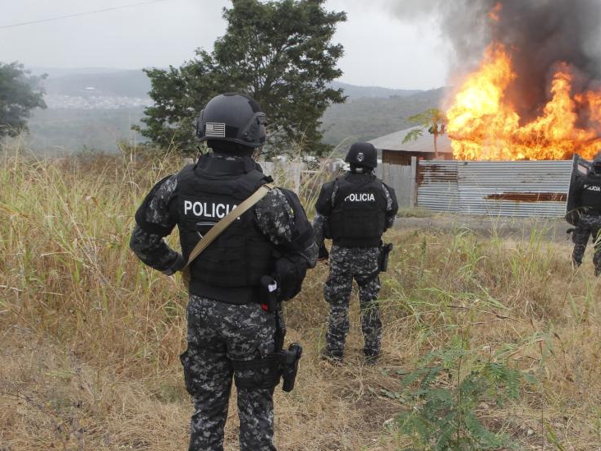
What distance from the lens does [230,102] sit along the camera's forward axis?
2.76m

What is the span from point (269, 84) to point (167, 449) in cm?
1838

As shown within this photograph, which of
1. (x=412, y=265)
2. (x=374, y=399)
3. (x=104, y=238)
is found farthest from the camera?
(x=412, y=265)

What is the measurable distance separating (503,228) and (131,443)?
5.69 metres

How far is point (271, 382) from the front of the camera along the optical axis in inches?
107

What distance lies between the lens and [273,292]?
8.83 ft

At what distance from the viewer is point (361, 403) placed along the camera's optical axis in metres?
3.96

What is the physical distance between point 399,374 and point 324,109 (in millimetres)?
17253

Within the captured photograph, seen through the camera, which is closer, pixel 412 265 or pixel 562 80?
pixel 412 265

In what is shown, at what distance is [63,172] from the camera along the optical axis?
667 centimetres

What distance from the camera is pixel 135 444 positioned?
132 inches

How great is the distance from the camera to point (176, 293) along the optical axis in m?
4.85

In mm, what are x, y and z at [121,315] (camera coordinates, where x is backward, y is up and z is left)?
(-4572, -706, 1377)

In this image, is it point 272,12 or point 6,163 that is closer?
point 6,163

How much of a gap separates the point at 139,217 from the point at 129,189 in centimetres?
327

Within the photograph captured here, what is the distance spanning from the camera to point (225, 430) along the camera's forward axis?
353 cm

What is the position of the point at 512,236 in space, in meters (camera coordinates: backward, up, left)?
(-6.78, -0.13, -2.62)

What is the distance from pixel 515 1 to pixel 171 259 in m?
22.3

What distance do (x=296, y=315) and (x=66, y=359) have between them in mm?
2083

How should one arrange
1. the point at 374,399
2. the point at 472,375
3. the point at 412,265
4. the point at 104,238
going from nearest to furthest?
the point at 472,375
the point at 374,399
the point at 104,238
the point at 412,265

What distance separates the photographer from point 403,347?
4.98 meters

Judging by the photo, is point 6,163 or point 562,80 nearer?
point 6,163

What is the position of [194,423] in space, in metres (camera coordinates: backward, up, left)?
(-2.78, -0.95, 0.50)
